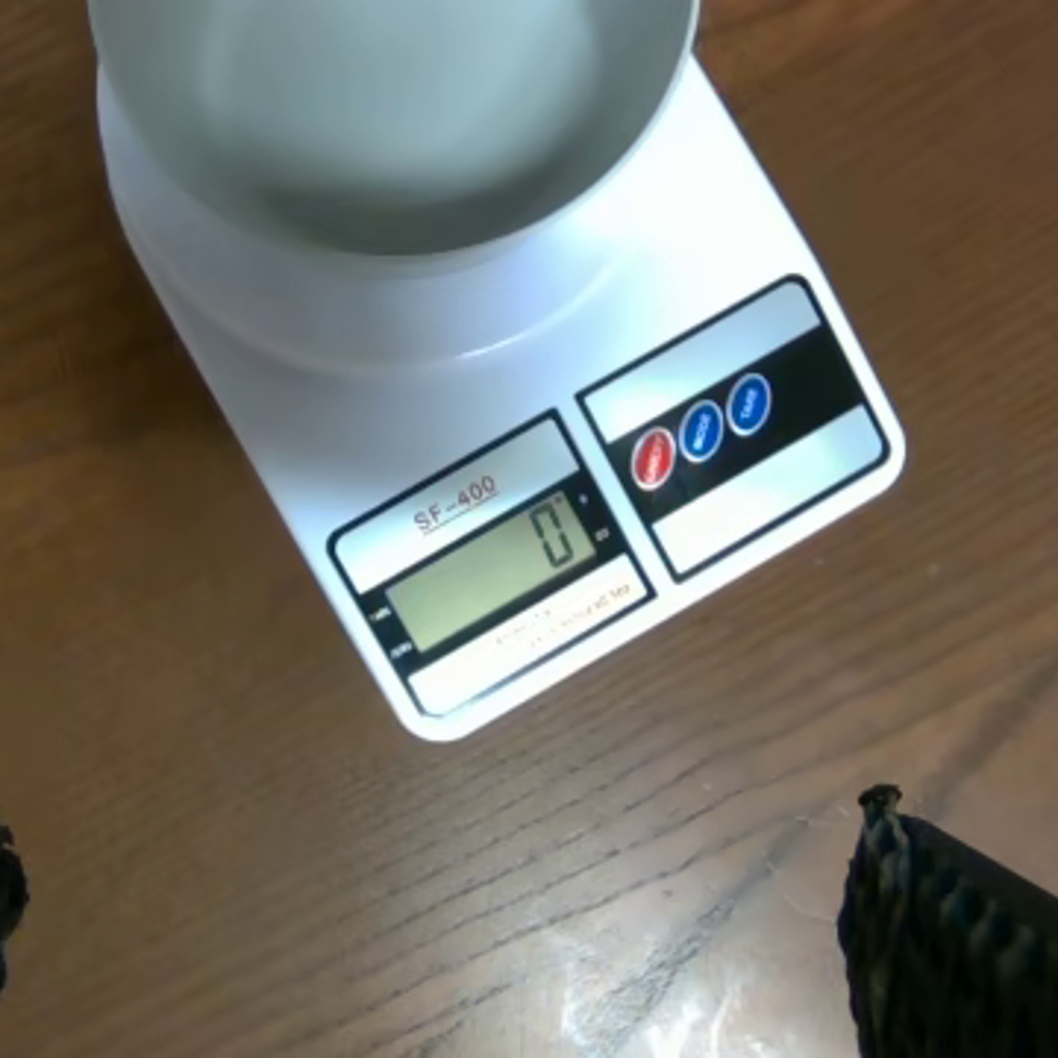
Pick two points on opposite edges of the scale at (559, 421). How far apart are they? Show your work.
Real size: about 15.1 cm
Opposite edges: (235, 433), (745, 148)
Size in the image = sqrt((745 - 235)^2 + (433 - 148)^2) = 584 px
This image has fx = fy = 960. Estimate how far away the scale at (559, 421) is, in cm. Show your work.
Depth = focal length * real size / size in the image = 960 * 15.1 / 584 = 24.8 cm
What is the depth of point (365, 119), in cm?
22.7
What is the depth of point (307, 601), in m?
0.261
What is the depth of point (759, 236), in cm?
24.6
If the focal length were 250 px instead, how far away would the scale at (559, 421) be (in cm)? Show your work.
Depth = focal length * real size / size in the image = 250 * 15.1 / 584 = 6.5 cm
